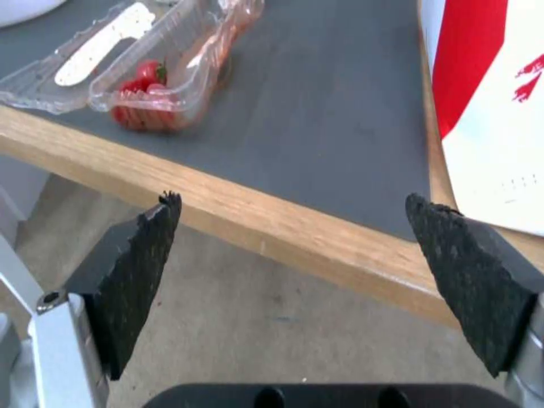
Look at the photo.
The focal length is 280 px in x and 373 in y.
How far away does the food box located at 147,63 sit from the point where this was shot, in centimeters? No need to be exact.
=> 23
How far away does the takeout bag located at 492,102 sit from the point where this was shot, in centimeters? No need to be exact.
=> 16
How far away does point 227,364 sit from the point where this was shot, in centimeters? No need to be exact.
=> 86
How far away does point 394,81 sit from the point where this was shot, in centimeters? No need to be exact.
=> 29
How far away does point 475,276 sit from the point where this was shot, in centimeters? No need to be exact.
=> 9
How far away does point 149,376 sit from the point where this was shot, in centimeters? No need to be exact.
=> 83
